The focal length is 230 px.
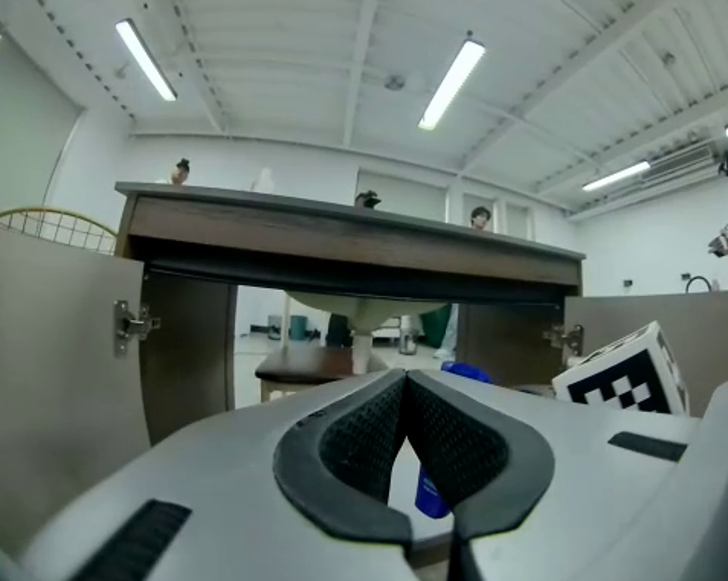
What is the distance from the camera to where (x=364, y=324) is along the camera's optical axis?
1.430 feet

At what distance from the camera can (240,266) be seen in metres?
0.247

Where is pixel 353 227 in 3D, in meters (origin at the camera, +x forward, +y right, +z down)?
(0.249, -0.013, -0.069)

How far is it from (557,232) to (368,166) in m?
3.853

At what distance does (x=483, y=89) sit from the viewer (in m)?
1.626

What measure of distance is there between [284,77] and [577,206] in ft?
17.977

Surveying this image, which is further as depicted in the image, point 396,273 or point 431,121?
point 431,121

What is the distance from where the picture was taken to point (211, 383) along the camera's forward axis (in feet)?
1.603

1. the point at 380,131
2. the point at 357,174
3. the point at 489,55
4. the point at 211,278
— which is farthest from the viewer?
the point at 357,174

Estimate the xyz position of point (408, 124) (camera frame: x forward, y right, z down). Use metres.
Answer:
(2.420, 0.515, -2.106)

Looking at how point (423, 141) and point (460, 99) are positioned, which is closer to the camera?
point (460, 99)

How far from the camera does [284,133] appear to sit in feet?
9.026

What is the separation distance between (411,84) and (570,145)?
7.658ft

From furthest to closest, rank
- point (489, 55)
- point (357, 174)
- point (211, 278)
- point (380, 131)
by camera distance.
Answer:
point (357, 174)
point (380, 131)
point (489, 55)
point (211, 278)

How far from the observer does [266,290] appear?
292.3cm

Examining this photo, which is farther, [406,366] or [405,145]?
[405,145]

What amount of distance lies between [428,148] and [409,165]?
1.344ft

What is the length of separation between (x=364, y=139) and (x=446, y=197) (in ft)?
5.213

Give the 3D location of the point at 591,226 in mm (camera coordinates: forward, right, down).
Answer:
(3108, 4430, -1132)

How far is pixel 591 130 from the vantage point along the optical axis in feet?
5.193

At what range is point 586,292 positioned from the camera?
10.749 ft

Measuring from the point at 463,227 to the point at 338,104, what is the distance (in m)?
2.924

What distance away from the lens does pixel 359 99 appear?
6.927 feet
